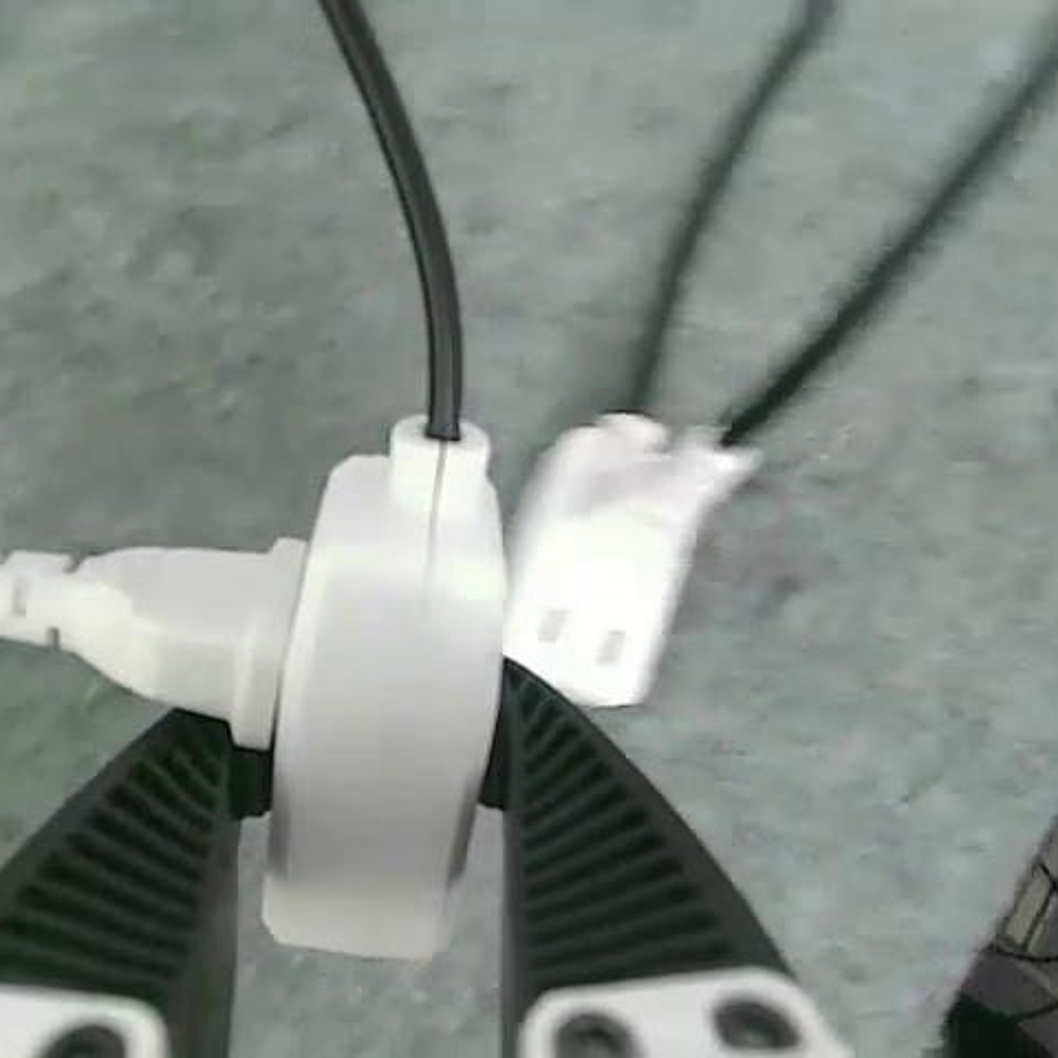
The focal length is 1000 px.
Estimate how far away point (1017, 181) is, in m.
0.24
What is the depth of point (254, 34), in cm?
21.4
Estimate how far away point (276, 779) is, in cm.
11.4
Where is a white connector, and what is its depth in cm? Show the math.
Position in the image: (618, 501)
Endpoints: (518, 507), (683, 585)
Apparent size = sqrt((683 - 518)**2 + (585 - 507)**2) = 183 px
Actual size ~ 3.5 cm
Distance from the camera = focal length * actual size / apparent size = 1000 * 3.5 / 183 = 19.1 cm
